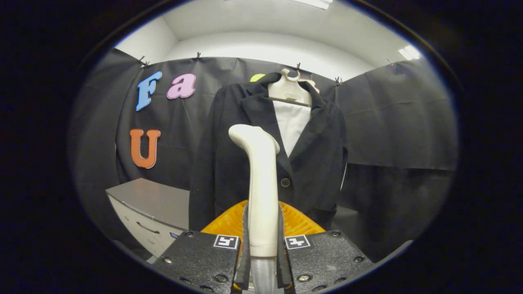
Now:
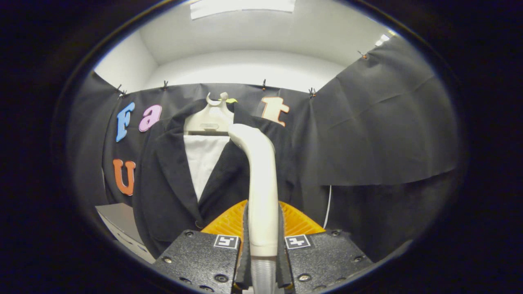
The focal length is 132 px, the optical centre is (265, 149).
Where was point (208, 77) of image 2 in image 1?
[241, 53]
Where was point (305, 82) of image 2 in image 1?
[332, 70]
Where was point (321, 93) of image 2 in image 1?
[348, 84]
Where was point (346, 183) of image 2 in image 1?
[361, 162]
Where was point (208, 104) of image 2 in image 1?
[284, 78]
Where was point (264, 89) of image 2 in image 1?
[298, 71]
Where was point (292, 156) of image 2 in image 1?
[346, 130]
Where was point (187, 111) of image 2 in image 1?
[267, 80]
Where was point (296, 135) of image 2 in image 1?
hidden
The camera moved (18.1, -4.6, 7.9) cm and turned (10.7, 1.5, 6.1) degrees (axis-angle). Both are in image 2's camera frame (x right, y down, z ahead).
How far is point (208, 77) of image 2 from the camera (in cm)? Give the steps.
Same point in image 1: (241, 53)
Lens distortion: too large to triangulate
Depth by eye ~ 82.4 cm
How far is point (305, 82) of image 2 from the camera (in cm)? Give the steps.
Same point in image 1: (332, 70)
Lens distortion: too large to triangulate
Depth by eye ~ 101.6 cm
